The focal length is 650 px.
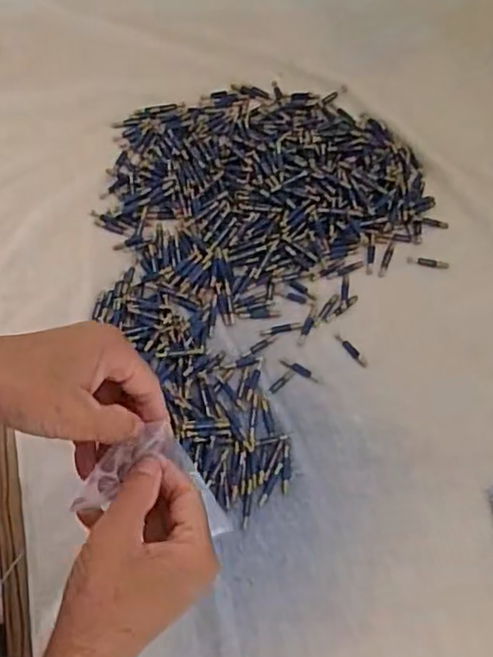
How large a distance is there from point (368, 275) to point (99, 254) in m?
0.261

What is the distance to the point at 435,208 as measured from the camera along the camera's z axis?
68.7 cm

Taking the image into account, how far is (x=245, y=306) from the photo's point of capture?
613 mm

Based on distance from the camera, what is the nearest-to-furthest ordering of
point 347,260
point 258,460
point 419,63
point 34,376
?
point 34,376 < point 258,460 < point 347,260 < point 419,63

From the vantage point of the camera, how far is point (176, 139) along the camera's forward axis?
65.6cm

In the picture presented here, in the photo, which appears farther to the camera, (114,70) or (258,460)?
(114,70)

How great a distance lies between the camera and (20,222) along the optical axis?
601mm

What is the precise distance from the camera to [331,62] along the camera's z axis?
719 mm

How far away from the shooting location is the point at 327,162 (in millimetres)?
658

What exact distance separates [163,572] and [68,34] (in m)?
0.585

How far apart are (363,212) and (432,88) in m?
0.176

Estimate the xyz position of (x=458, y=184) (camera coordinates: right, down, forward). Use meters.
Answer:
(0.216, -0.149, 0.702)

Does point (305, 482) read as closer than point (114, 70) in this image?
Yes

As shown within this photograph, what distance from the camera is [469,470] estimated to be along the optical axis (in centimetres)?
59.5

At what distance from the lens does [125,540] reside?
0.326 meters

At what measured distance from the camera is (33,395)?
32.1 cm

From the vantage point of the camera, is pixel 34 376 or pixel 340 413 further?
pixel 340 413

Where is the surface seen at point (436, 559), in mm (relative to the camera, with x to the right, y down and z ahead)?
(156, 193, 569)

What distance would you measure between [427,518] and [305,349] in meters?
0.177

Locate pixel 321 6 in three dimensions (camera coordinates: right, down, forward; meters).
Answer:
(0.081, -0.364, 0.744)

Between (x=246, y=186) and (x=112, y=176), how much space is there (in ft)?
0.437

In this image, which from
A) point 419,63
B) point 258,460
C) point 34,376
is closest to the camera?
point 34,376

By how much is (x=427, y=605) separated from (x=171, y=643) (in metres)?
0.210
